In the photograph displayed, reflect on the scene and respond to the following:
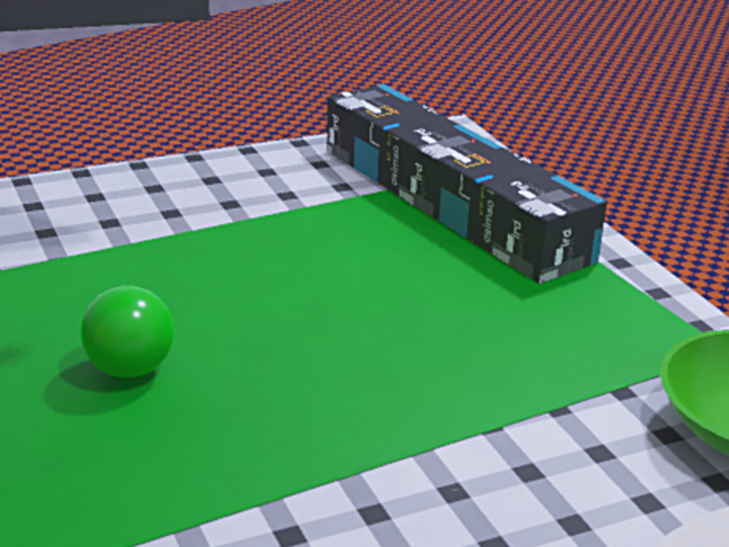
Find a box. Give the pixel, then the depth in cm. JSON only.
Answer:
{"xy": [467, 182], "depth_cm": 66.2}

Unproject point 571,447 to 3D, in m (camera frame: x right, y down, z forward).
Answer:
(0.086, 0.072, 0.517)

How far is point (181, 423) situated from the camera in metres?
0.522

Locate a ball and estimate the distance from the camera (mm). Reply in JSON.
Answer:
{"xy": [127, 331], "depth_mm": 526}

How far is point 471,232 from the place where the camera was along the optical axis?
0.671 metres

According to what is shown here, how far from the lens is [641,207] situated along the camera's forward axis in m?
2.512

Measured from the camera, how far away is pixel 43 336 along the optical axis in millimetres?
577

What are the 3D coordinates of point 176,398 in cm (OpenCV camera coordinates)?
(-8.1, 5.4, 53.7)

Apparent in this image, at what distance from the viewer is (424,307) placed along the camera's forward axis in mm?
611

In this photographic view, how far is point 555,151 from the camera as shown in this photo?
2.748m

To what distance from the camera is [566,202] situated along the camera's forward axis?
0.635 m

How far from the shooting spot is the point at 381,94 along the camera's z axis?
760 mm
